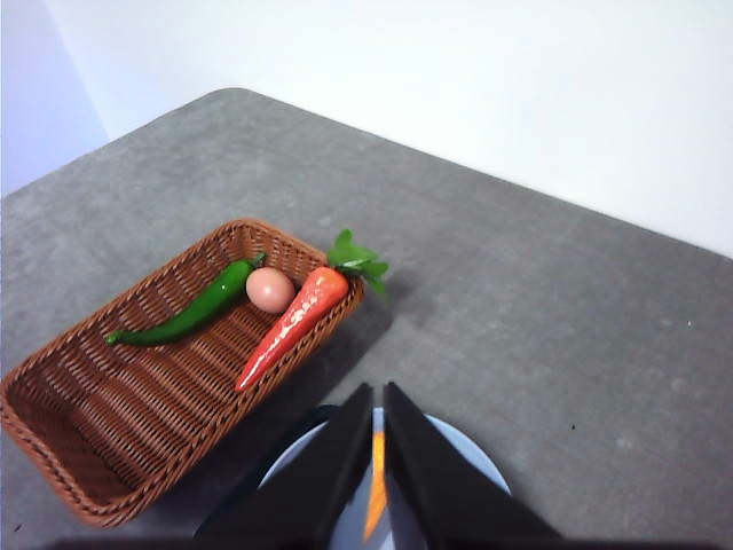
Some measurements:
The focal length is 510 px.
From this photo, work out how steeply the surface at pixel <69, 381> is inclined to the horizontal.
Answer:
about 68°
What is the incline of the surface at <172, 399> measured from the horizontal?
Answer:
about 1°
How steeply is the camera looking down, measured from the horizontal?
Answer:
about 44°
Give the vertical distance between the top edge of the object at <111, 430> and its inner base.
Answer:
about 53 mm
